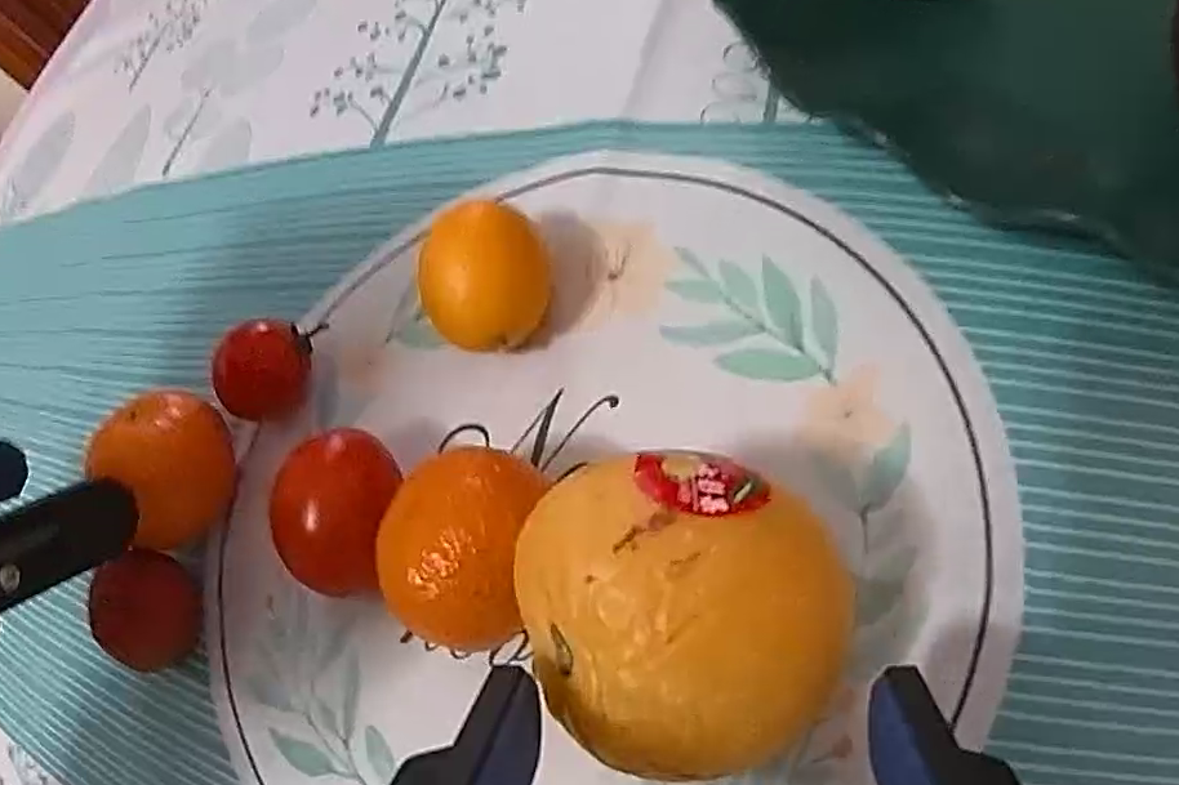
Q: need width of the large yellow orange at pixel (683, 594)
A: around 4.9 cm
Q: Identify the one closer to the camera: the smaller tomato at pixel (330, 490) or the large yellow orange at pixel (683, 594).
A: the large yellow orange
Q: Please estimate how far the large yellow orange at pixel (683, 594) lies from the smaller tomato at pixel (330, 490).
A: around 9.3 cm
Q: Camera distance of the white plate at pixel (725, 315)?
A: around 17.3 cm
